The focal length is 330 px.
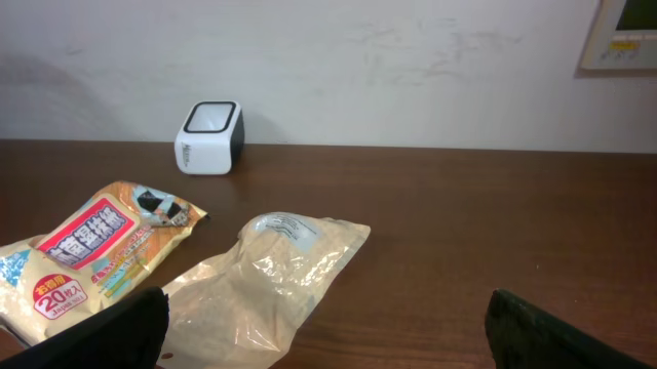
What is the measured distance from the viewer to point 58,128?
68.9cm

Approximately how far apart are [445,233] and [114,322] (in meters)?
0.37

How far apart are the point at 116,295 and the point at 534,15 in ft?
2.11

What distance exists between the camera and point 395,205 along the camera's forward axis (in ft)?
1.47

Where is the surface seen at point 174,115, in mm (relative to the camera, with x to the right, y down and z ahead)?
(-294, -132, 643)

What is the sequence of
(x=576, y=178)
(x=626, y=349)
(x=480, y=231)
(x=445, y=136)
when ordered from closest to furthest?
(x=626, y=349), (x=480, y=231), (x=576, y=178), (x=445, y=136)

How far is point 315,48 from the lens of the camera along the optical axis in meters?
0.55

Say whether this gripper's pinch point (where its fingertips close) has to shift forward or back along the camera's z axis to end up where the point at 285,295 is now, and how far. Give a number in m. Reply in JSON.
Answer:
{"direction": "forward", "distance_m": 0.208}

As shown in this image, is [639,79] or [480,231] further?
[639,79]

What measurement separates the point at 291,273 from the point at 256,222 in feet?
0.24

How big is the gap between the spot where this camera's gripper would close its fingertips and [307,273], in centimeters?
22.8

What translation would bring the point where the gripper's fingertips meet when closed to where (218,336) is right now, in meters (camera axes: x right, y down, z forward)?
(-0.089, 0.093, 0.181)

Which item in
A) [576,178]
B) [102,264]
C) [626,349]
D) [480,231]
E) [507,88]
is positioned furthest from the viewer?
[507,88]

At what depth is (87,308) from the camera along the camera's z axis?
28.1 cm

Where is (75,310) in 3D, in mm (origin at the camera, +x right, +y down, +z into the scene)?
(-206, 105, 272)

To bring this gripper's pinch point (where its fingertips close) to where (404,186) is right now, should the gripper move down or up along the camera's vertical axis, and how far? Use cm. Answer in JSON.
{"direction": "up", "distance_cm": 3.1}

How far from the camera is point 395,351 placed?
0.862 ft

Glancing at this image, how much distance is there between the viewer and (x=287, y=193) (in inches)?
18.99

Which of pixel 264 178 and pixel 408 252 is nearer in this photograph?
pixel 408 252

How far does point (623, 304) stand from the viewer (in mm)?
296

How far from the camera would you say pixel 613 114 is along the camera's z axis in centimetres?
54.9

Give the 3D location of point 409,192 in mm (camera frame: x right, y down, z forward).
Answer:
(119, 13, 477)

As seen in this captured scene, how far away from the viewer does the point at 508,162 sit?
554mm

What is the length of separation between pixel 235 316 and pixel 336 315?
86 millimetres

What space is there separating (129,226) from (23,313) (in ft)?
0.38

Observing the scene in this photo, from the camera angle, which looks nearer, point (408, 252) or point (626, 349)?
point (626, 349)

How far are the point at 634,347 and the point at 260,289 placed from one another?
1.005 ft
